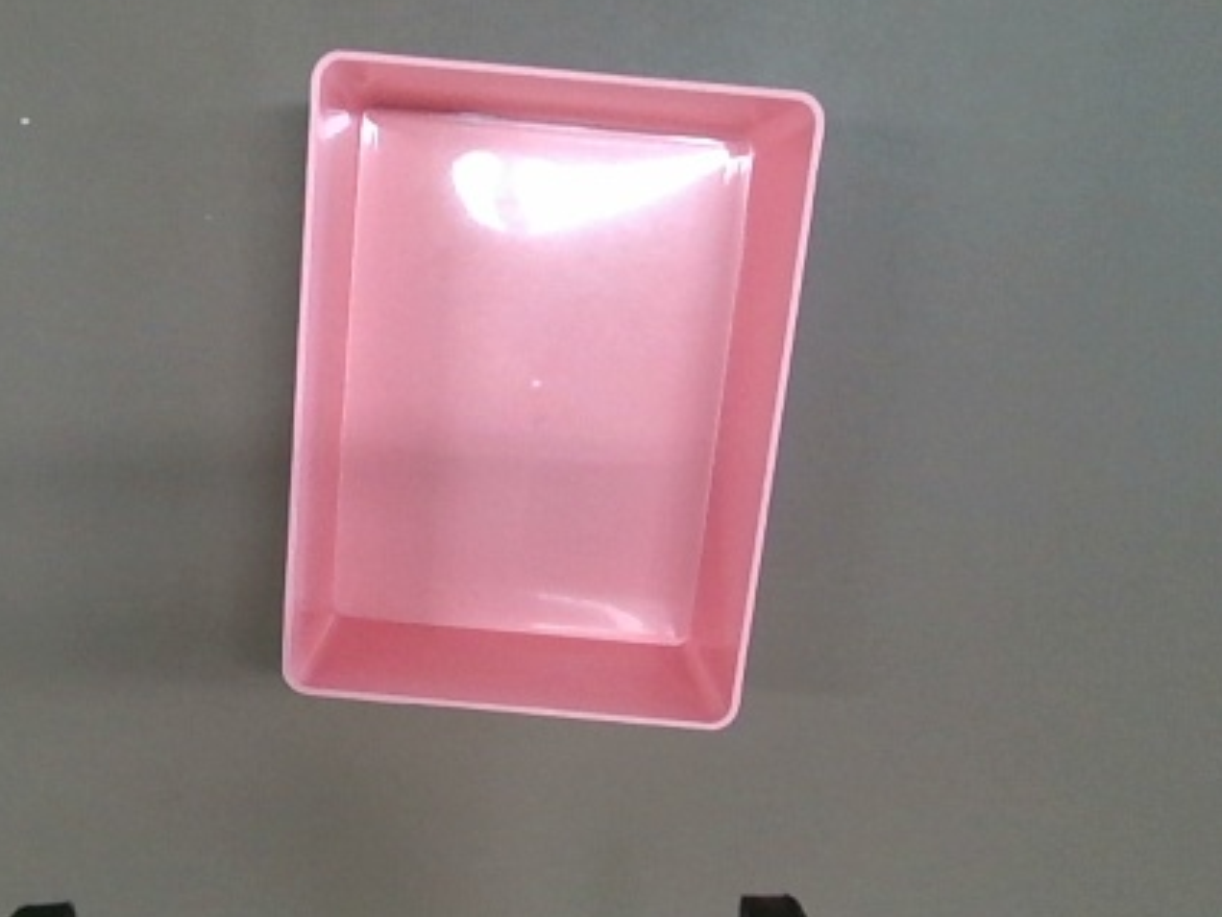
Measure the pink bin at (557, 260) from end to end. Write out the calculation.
True size ≈ 32.3 cm
Endpoints: (514, 708), (569, 74)
Size in pixels = √((569 - 514)² + (708 - 74)²) = 636 px
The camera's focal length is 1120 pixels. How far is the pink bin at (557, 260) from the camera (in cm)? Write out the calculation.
Depth = focal length · true size / size in pixels = 1120 · 32.3 / 636 = 56.9 cm
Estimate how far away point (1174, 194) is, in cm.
61.5
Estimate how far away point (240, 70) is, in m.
0.612
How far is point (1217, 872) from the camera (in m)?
0.708
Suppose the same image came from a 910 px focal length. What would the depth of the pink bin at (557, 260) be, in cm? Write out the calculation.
Depth = focal length · true size / size in pixels = 910 · 32.3 / 636 = 46.2 cm
